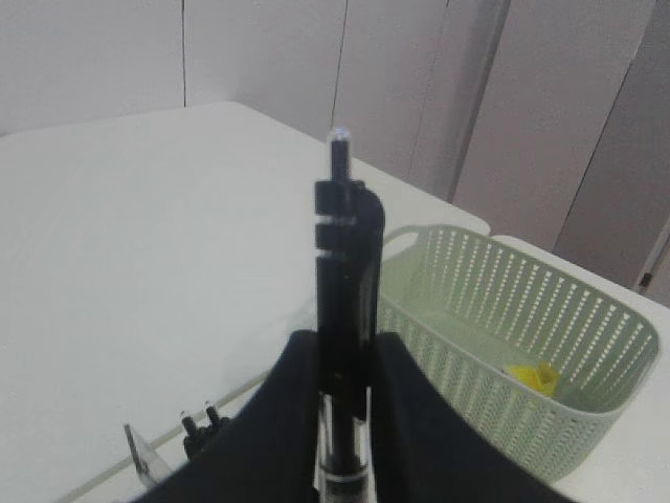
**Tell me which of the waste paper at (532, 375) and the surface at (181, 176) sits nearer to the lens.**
waste paper at (532, 375)

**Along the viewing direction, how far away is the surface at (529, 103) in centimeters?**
156.9

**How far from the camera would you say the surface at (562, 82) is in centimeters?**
148.3

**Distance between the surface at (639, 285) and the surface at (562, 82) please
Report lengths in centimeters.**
61.8

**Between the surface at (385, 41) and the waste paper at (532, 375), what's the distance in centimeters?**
103.9

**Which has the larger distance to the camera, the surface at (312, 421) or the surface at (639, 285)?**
surface at (639, 285)

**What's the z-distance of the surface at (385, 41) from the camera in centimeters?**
126.8

